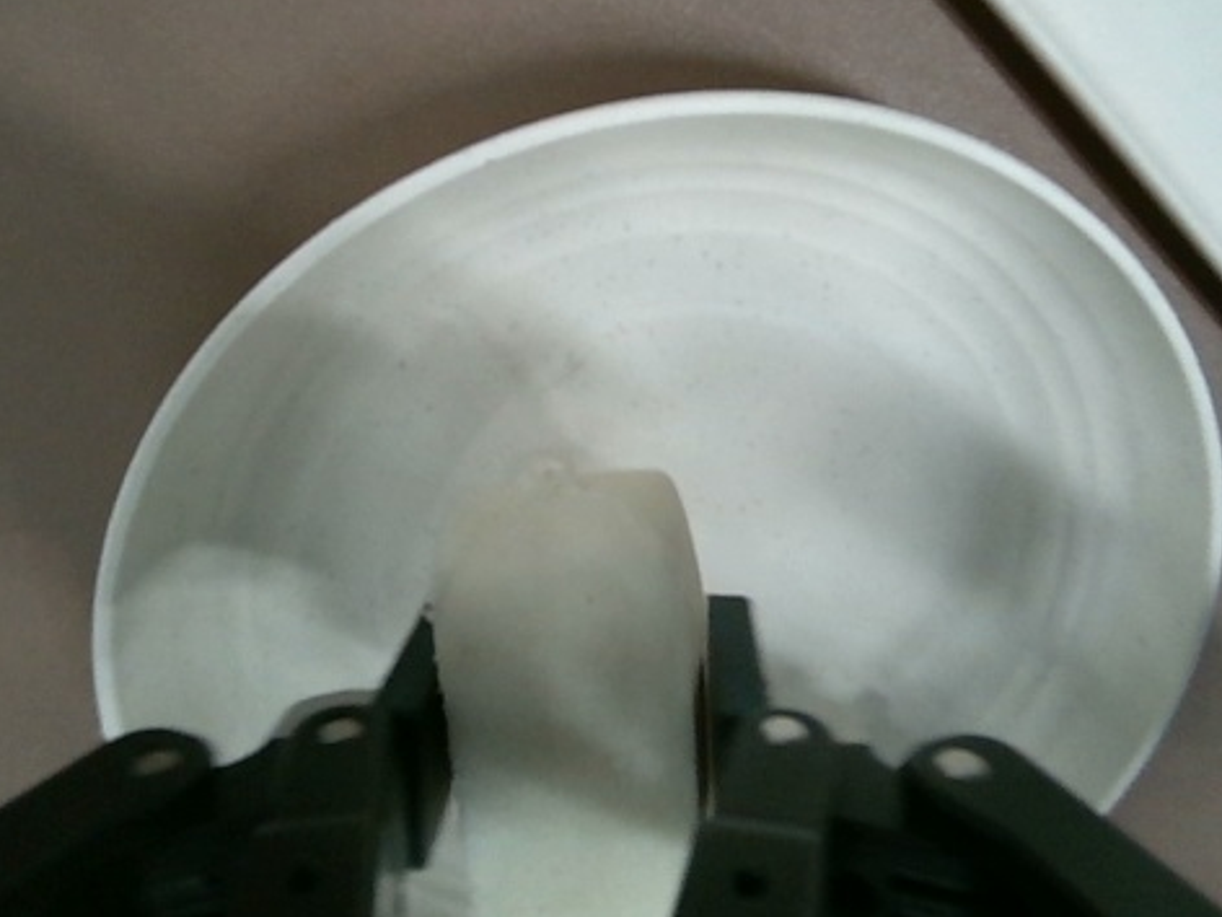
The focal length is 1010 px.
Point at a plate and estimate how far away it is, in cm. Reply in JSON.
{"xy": [920, 402], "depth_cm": 18.8}
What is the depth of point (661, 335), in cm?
17.6
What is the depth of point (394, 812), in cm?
11.2
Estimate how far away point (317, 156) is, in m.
0.16
